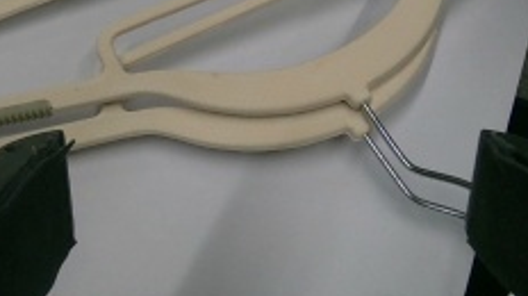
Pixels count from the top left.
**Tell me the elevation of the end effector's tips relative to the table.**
58 mm

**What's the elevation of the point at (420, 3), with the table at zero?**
17 mm

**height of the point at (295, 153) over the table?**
0 mm

